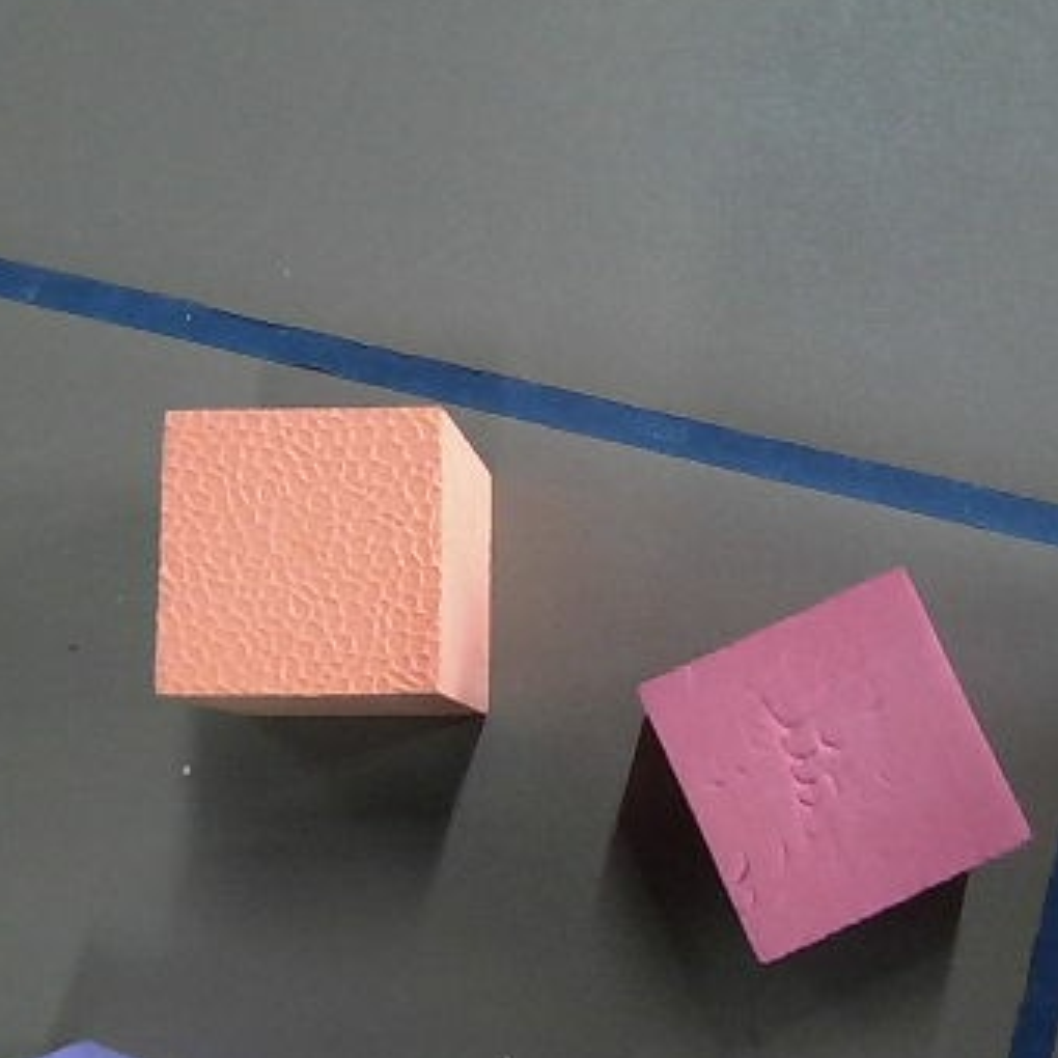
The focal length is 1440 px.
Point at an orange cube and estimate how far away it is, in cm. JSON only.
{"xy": [322, 530], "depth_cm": 29.7}
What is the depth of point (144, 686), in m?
0.357
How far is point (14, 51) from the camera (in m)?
0.373
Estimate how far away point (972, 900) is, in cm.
34.0
